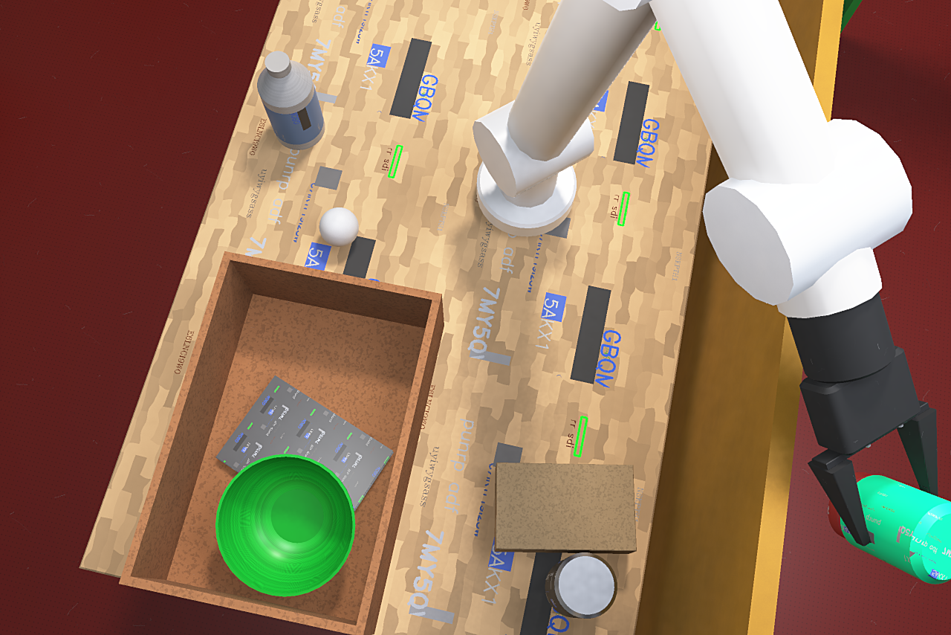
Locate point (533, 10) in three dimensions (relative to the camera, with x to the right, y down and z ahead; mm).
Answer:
(85, -447, 1284)

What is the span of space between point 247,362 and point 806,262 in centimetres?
72.3

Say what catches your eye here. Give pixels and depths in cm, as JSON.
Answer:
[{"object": "jar", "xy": [903, 527], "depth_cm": 68.9}, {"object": "can", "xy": [581, 586], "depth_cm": 91.6}]

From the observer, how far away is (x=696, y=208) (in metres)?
1.187

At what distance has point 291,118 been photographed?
3.713 feet

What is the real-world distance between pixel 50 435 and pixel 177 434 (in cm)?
90.5

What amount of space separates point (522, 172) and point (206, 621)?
108.8 cm

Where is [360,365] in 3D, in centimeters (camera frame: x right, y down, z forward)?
(-14.5, 6.0, 111.1)

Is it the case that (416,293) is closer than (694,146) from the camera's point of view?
Yes

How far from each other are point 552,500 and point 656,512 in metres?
0.235

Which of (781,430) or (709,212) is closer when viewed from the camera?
(709,212)

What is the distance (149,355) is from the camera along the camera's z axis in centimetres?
177.1

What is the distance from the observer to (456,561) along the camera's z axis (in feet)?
3.413

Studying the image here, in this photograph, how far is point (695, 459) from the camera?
1.014m

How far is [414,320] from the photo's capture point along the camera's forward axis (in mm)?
1103

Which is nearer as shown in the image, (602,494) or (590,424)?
(602,494)

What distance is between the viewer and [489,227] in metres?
1.175

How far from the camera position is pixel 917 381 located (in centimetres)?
177.1
